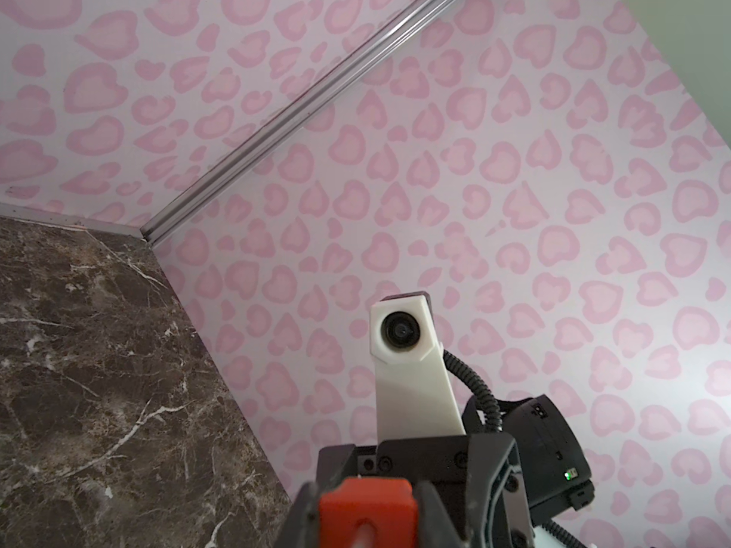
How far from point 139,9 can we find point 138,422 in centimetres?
45.2

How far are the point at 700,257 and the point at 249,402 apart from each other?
84.9 centimetres

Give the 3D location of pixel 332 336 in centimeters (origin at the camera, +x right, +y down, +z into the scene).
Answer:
(-6.5, 11.3, 77.2)

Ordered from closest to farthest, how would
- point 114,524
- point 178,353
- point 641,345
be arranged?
point 114,524, point 178,353, point 641,345

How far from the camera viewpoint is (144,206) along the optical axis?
73.3 centimetres

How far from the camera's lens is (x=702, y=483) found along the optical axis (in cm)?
66.6

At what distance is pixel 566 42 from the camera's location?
71.0cm

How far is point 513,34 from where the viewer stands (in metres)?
0.721

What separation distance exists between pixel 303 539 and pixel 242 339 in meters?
0.763

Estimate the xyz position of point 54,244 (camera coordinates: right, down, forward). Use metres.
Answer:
(-0.424, -0.038, 0.544)

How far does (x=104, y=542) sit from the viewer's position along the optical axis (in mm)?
389

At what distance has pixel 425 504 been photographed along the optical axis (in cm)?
8.3

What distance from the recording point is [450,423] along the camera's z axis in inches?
8.53

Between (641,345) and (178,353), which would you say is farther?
(641,345)

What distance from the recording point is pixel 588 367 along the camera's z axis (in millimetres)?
703

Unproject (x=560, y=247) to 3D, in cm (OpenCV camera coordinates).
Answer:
(34.5, -4.4, 71.4)

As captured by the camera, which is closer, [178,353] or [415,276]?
[178,353]

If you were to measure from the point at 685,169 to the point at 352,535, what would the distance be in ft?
2.776

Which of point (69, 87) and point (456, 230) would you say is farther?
point (456, 230)

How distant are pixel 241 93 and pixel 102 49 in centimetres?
22.0

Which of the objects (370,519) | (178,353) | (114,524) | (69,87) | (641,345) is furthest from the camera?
(641,345)

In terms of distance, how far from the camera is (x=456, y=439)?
206 mm

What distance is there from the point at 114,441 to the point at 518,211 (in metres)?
0.686
